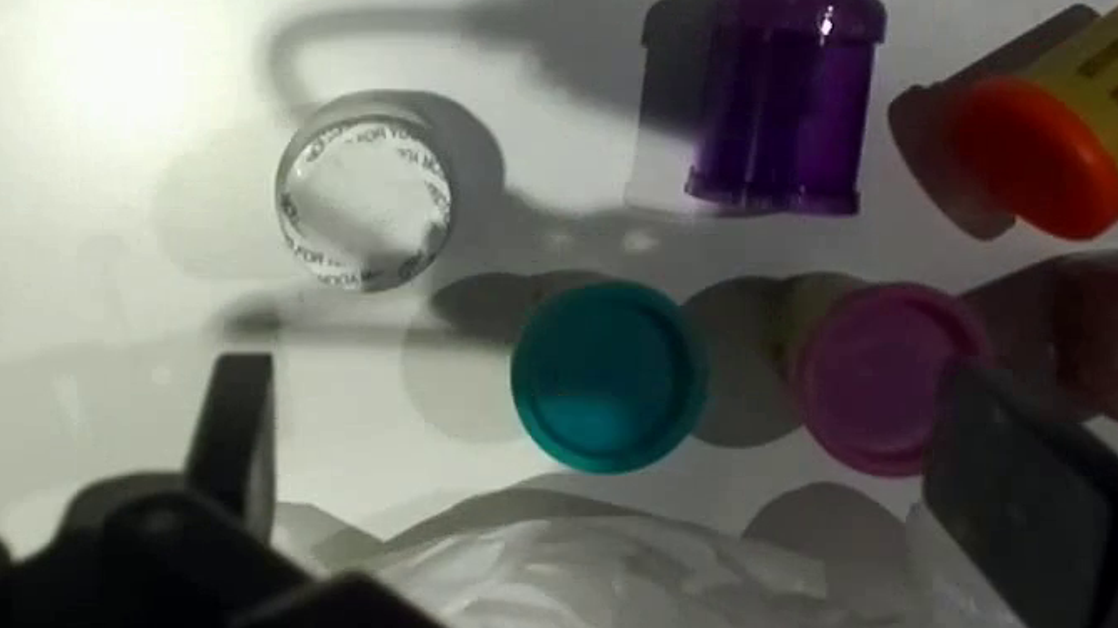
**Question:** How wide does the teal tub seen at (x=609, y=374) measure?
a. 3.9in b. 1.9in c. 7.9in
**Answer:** b. 1.9in

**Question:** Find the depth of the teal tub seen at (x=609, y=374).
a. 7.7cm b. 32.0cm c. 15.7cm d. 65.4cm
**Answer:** b. 32.0cm

